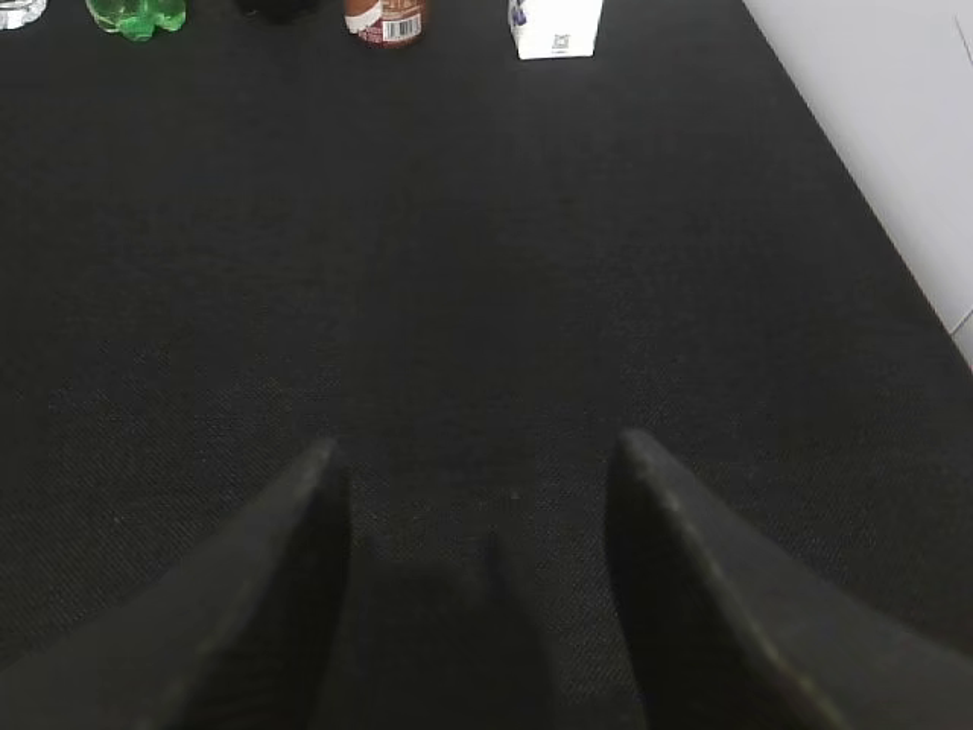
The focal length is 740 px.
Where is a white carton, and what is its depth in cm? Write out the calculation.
Pixel: (557, 26)
Endpoints: (511, 30), (598, 30)
Apparent size = 598 - 511 = 87 px
Actual size ≈ 5.5 cm
Distance = focal length * actual size / apparent size = 740 * 5.5 / 87 = 46.8 cm
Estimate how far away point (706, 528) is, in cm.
8.7
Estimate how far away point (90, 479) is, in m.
0.293
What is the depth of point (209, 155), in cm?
41.0
